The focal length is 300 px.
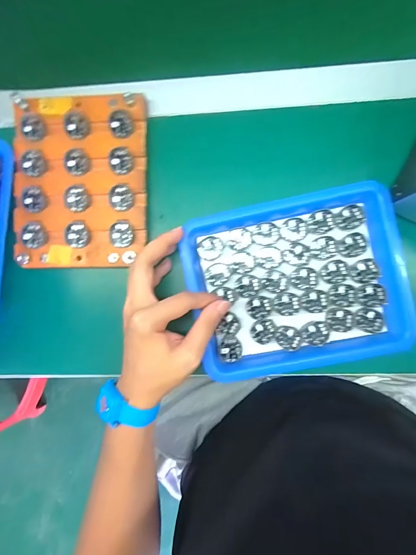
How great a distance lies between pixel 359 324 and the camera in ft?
1.031

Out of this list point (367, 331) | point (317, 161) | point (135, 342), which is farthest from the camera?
point (317, 161)

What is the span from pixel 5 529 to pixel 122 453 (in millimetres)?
1797

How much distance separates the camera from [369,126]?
0.339 meters

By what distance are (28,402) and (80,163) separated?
102.2 centimetres

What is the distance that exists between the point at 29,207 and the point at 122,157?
11.7 cm

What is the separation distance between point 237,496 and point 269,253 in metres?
0.227

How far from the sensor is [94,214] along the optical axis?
335mm

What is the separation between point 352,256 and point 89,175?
0.297m

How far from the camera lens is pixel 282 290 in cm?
32.1

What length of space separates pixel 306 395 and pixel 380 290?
16.1cm

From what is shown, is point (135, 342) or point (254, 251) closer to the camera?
point (135, 342)

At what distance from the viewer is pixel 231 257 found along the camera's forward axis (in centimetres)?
32.7

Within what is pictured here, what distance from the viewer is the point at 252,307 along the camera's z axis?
1.064 ft

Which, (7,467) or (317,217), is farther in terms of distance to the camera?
(7,467)

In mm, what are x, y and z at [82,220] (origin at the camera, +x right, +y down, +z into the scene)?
(-137, -63, 336)

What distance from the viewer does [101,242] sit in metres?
0.334

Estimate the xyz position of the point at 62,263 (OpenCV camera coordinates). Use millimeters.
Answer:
(-162, -15, 342)

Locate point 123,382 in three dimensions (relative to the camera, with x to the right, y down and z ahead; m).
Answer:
(-0.084, 0.105, 0.303)

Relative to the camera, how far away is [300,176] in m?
0.366

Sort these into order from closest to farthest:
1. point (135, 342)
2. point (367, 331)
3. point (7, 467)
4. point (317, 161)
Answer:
point (135, 342) → point (367, 331) → point (317, 161) → point (7, 467)

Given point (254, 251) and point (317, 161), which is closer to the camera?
point (254, 251)

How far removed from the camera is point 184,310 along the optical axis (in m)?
0.288
